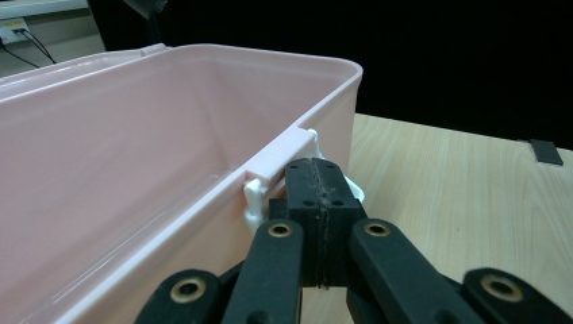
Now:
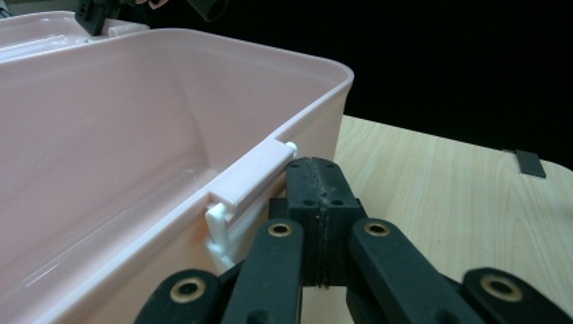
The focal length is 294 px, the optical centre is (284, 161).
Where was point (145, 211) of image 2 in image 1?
[175, 211]
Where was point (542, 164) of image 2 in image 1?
[559, 151]
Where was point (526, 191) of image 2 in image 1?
[543, 178]
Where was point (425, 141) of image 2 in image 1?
[438, 134]
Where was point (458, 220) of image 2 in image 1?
[476, 209]
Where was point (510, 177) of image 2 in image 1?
[526, 166]
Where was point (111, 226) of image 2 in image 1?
[145, 225]
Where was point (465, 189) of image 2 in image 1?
[481, 179]
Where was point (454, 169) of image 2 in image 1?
[469, 160]
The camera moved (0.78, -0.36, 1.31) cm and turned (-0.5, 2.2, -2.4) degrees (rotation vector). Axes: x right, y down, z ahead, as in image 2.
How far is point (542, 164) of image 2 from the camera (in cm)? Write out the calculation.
Same point in image 1: (559, 151)
Lens distortion: small
With the camera's turn undone = (559, 151) rotated by (0.5, -2.2, 2.4) degrees = (539, 160)
Parallax in y = 160 − 164 = -4 px, too small to triangulate
Depth by eye ≈ 30.7 cm
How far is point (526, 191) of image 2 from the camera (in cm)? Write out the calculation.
Same point in image 1: (543, 178)
Lens distortion: small
With the camera's turn undone = (543, 178) rotated by (0.5, -2.2, 2.4) degrees = (523, 185)
Parallax in y = 185 − 191 = -6 px, too small to triangulate
Depth by eye ≈ 27.3 cm
